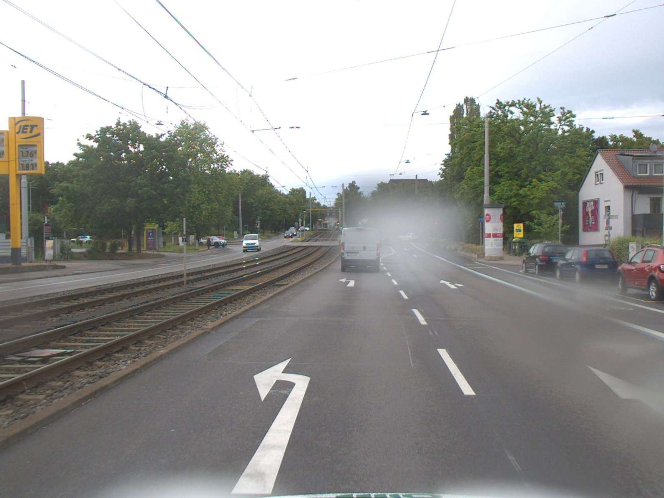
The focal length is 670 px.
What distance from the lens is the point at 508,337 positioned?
11375 mm

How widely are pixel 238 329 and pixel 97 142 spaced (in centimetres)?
5608

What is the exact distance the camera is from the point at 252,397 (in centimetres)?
685

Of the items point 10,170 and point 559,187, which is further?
point 559,187

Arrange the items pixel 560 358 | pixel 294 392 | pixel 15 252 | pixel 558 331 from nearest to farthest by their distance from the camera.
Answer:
pixel 294 392 < pixel 560 358 < pixel 558 331 < pixel 15 252

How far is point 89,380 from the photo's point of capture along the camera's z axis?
7.42 meters

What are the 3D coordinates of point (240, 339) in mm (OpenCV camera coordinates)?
(-1480, 1405, 10973)

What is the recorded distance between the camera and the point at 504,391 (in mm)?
7119

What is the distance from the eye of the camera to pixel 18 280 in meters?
32.1

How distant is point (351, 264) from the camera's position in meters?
33.9

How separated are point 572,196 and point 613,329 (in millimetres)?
53524

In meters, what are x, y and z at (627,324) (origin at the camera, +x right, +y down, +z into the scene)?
(5.98, 1.45, 13.39)

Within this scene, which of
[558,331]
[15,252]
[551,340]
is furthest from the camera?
[15,252]

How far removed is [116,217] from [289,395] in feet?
186

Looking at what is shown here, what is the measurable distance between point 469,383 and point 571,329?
5710 millimetres

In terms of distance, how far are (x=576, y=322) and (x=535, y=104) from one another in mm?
58338

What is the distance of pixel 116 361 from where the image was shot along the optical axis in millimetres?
8796

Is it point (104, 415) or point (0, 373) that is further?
point (0, 373)

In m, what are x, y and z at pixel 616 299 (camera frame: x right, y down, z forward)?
(8.61, 1.45, 20.06)

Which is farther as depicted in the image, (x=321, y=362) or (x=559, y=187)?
(x=559, y=187)

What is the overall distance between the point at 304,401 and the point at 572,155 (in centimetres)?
6068

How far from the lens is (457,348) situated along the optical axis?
32.9ft

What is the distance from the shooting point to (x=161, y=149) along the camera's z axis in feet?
202
